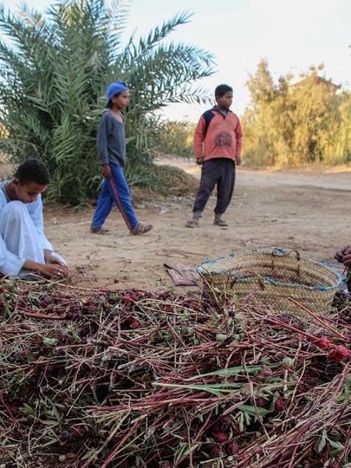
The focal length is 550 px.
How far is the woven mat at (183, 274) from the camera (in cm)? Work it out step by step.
Endpoints: (163, 263), (198, 284)
Actual span ≈ 34.0 cm
Span in the image = √((198 - 163)² + (284 - 263)²) = 41 px
Depth = focal length · actual span / span in the image = 550 · 34.0 / 41 = 456.1 cm
